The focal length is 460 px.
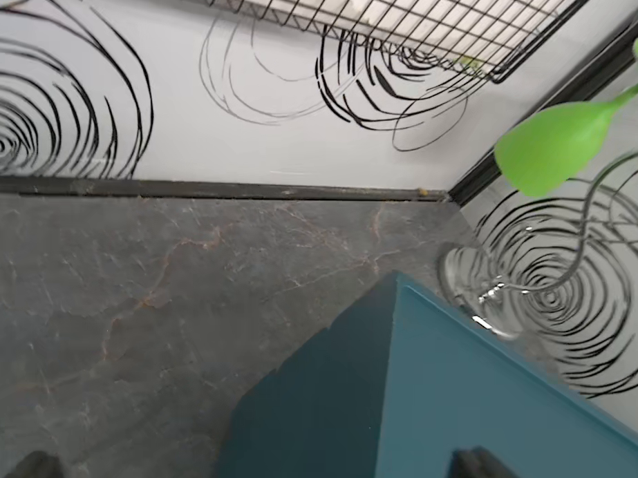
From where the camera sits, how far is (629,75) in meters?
0.720

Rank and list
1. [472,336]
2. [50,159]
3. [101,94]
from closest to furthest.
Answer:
1. [472,336]
2. [101,94]
3. [50,159]

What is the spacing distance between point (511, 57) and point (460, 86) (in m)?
0.363

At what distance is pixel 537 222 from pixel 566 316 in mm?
146

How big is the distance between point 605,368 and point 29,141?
2.720 ft

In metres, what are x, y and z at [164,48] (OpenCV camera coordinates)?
(-0.147, -0.169, 0.411)

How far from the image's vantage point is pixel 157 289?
0.439 meters

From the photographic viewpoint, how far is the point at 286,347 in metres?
0.493

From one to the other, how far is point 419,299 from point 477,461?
0.197 meters

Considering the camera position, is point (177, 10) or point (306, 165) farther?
point (306, 165)

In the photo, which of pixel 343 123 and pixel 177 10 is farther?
pixel 343 123

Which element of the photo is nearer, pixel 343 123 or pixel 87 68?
pixel 87 68

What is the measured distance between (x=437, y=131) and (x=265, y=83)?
1.091ft

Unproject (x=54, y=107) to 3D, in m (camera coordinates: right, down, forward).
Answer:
(-0.252, -0.117, 0.403)

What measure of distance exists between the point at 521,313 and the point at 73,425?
0.626m

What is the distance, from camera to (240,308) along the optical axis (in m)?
0.484

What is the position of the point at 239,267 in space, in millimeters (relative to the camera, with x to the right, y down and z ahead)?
(-92, 29, 513)

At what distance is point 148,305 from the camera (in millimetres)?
427

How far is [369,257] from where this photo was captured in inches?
25.50

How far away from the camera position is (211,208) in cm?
53.1

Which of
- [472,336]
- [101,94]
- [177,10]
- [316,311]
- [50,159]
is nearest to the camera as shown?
[472,336]

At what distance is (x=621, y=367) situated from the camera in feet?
2.479

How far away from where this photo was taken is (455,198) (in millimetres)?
908
